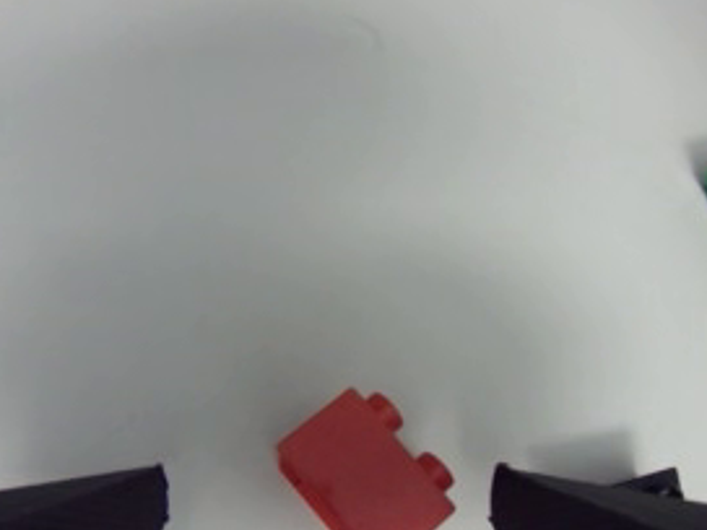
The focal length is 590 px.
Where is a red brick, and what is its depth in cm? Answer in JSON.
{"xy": [367, 476], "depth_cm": 10.7}
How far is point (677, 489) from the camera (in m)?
0.121
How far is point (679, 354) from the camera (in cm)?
15.8
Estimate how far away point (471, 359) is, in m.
0.151
